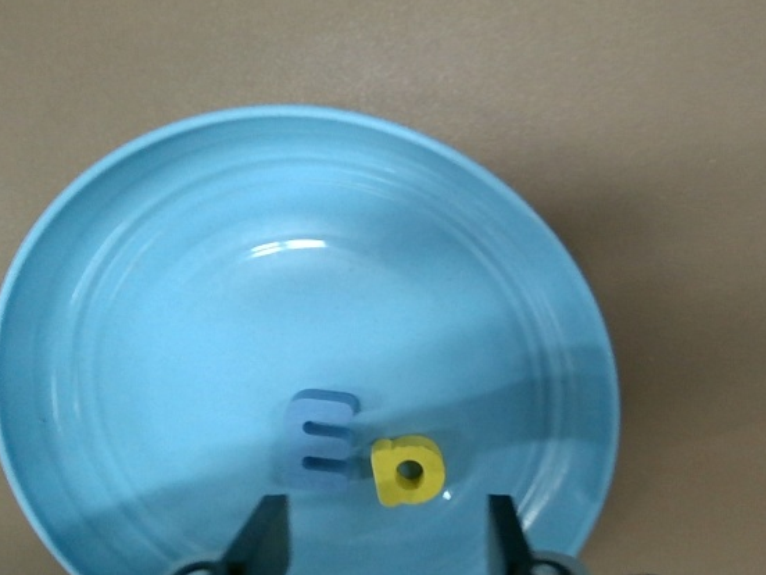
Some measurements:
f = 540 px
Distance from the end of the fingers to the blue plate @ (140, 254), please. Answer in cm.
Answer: 11.3 cm
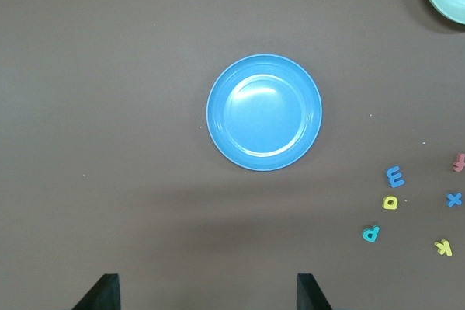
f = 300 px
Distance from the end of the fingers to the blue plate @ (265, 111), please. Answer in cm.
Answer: 40.7 cm
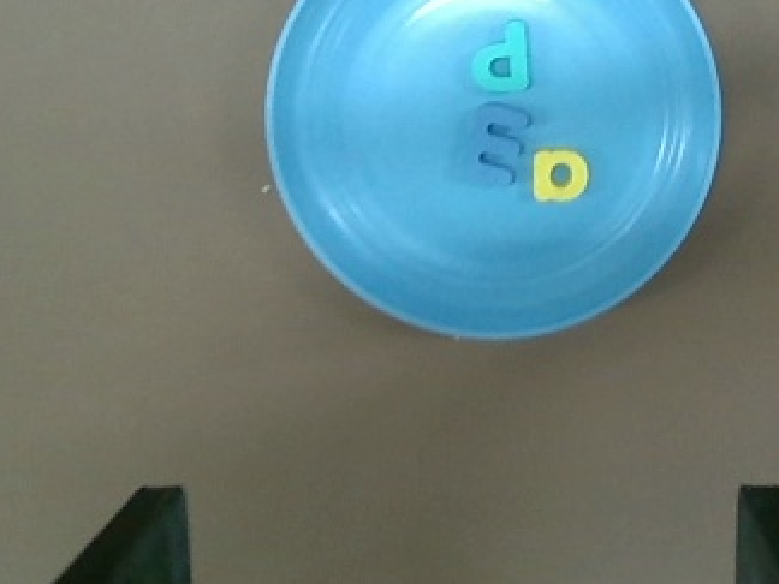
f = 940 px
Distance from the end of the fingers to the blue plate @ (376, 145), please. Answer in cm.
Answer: 27.5 cm
